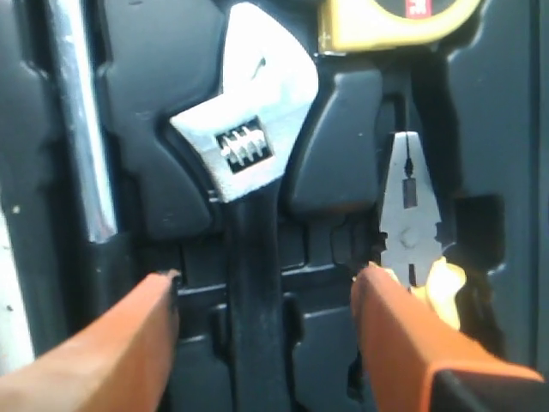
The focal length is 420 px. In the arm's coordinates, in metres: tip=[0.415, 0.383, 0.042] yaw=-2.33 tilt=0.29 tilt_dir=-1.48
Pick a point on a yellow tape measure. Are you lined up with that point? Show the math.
Yellow tape measure: at (352, 25)
Going straight down, the gripper lands at: (255, 268)
Error right in the image ≈ 0.030 m
Error up in the image ≈ 0.083 m
Image right, in the arm's axes = (cos(yaw), sin(yaw)) = (cos(-2.33), sin(-2.33)) = (-0.688, -0.725)
Image up, in the arm's axes = (-sin(yaw), cos(yaw)) = (0.725, -0.688)
Move = error right · image right + error up · image up = 0.030 · (-0.688, -0.725) + 0.083 · (0.725, -0.688) = (0.040, -0.079) m
New position = tip + move = (0.415, 0.383) + (0.040, -0.079) = (0.455, 0.304) m
Distance to move = √(0.040² + (-0.079)²) = 0.089 m
Lined up (within 0.02 m)? 0.089 ≥ 0.02, so no
